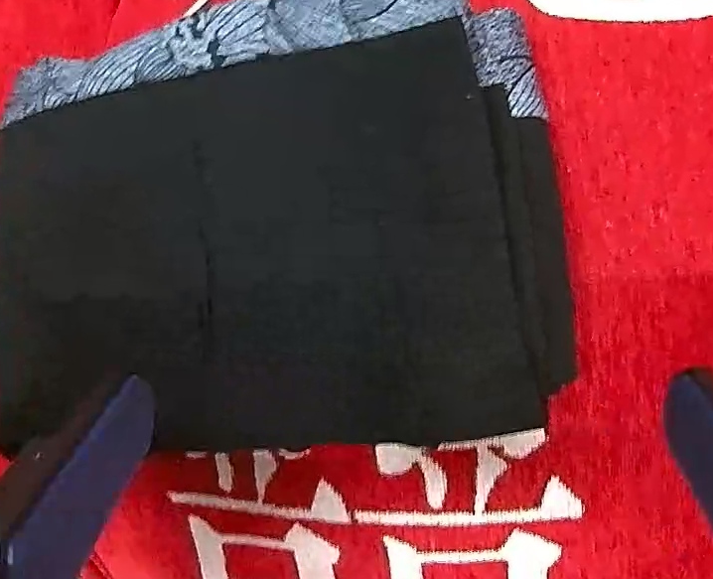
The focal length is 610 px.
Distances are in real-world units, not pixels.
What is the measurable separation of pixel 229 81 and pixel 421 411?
0.156 m

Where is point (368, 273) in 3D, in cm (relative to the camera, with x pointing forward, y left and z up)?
(22.8, -0.5, 0.6)

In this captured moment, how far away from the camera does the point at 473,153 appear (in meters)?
0.222

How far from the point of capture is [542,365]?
0.221m

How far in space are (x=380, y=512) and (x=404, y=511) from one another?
12 millimetres

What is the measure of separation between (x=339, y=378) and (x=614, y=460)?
0.139m

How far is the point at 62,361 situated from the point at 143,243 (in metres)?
0.073

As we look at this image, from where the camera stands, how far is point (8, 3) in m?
0.403

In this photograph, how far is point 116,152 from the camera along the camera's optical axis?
0.258 metres

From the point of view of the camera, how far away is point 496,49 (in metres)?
0.241

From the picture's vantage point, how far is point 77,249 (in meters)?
0.262

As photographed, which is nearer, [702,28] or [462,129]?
[462,129]

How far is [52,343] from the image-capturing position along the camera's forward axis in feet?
0.872

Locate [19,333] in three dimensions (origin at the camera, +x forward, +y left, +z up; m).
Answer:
(0.273, 0.168, -0.027)

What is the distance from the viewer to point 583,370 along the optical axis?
0.875ft

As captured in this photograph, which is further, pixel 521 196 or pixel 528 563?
pixel 528 563

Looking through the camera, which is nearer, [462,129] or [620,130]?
[462,129]

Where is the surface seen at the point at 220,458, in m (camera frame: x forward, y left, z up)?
(0.312, 0.072, -0.091)

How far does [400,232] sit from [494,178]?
1.59 inches

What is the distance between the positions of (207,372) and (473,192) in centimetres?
12.7

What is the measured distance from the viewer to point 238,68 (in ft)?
0.807
